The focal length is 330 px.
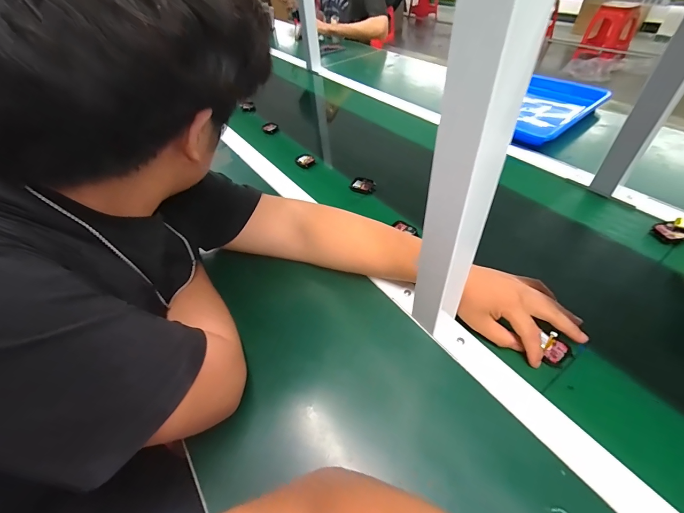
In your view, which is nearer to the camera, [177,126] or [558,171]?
[177,126]

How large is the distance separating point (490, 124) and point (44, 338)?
1.073 feet

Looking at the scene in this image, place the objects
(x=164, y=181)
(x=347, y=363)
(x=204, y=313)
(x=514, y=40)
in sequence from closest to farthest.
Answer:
(x=514, y=40)
(x=164, y=181)
(x=204, y=313)
(x=347, y=363)

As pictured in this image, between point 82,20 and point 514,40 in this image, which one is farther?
point 82,20

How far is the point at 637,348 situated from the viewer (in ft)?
3.309

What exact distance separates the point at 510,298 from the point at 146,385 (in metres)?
0.372

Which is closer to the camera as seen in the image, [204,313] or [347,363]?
[204,313]

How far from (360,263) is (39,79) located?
37.6 cm

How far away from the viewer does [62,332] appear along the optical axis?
222 mm

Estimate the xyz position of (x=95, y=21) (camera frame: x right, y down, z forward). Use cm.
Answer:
(-15.9, -15.2, 21.1)

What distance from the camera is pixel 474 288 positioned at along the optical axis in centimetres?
39.4

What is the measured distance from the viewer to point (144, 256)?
35.1 centimetres

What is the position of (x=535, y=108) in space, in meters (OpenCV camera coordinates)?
(0.469, -0.359, 0.793)

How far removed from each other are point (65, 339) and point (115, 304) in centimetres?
3.8

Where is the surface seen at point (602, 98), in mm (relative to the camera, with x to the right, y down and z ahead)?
(607, -368, 761)

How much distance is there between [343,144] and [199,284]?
167.3 cm

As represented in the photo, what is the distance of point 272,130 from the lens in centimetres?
83.6

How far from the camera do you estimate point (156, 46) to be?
0.729 ft

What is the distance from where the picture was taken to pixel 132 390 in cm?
25.7

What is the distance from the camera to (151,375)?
26.7 cm

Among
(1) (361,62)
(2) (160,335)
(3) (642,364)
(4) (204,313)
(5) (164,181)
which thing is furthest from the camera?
(1) (361,62)

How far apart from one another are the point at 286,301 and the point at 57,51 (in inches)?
19.17

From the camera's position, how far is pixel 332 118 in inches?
70.56
